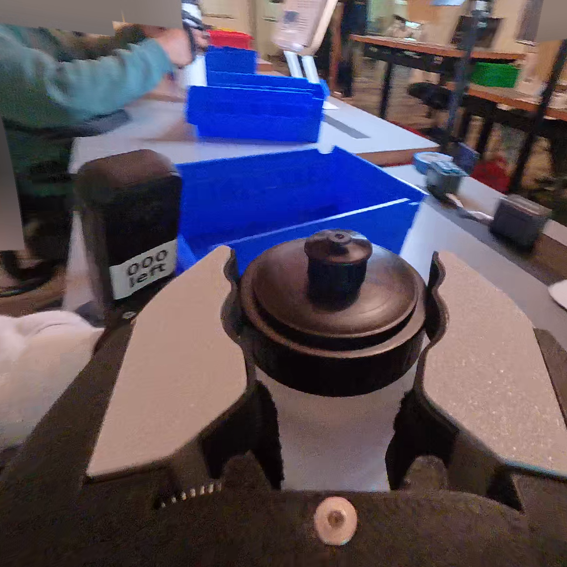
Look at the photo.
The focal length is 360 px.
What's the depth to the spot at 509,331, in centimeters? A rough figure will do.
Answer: 8 centimeters.
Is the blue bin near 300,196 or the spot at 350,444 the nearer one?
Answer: The spot at 350,444.
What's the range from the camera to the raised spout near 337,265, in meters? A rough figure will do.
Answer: 0.11 meters.
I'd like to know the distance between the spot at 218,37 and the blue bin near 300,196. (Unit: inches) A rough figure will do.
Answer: 60 inches.
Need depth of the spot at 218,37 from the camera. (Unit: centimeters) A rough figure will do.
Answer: 170 centimeters.
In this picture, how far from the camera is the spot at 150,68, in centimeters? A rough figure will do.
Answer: 81 centimeters.
